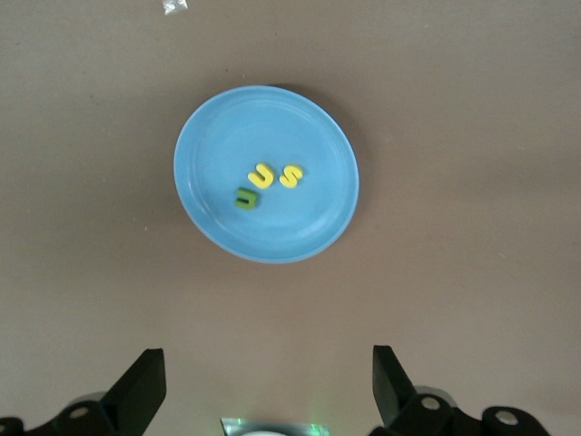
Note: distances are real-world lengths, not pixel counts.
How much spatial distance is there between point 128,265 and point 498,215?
468 millimetres

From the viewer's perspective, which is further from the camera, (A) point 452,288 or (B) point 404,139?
(A) point 452,288

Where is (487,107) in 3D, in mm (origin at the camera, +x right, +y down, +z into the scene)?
(184, -108, 329)

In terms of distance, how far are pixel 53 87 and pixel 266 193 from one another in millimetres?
256

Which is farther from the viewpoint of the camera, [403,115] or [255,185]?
[255,185]

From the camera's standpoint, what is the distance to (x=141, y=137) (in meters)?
0.391

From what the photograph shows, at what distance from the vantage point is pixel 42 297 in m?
0.539

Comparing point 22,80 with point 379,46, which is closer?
point 379,46

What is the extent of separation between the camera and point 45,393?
66.7 cm

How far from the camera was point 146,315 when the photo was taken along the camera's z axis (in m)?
0.527

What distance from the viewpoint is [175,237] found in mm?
451

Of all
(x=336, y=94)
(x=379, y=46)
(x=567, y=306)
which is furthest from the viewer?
(x=567, y=306)

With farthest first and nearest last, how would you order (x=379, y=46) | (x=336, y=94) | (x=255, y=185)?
(x=255, y=185) → (x=336, y=94) → (x=379, y=46)

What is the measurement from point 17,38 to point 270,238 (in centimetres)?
33.4

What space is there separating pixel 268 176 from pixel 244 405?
0.430 m

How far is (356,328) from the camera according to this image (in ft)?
1.584

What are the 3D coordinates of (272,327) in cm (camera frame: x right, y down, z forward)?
(-2.9, 15.1, 50.3)

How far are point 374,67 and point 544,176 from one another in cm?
20.5

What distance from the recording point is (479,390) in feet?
1.663

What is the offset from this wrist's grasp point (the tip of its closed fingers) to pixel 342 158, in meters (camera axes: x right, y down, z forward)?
(0.061, -0.127, 0.196)

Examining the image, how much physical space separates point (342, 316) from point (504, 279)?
20.3cm

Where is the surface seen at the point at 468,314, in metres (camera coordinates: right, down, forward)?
(0.224, 0.118, 0.446)

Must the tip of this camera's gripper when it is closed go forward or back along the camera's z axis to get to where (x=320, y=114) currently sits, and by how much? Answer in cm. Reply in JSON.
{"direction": "forward", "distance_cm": 17.0}

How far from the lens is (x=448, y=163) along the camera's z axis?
0.359m

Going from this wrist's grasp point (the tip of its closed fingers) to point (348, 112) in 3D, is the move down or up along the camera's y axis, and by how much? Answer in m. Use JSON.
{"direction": "up", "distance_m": 0.171}

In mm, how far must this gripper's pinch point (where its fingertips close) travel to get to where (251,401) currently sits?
499

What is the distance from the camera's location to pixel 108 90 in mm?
370
